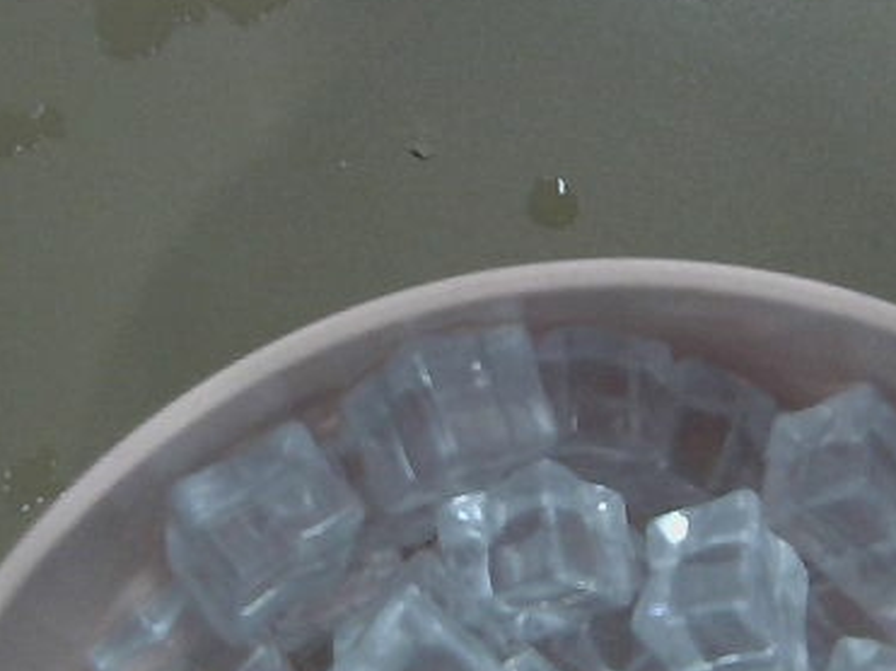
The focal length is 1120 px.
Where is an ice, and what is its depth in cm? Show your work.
Position in the image: (725, 594)
Edge pixels: (641, 597), (805, 597)
Size in the image = 805 - 641 = 164 px
True size ≈ 2.5 cm
Depth = focal length * true size / size in the image = 1120 * 2.5 / 164 = 17.1 cm
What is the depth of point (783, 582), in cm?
17.4
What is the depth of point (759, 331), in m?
0.16
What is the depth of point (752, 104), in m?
0.24
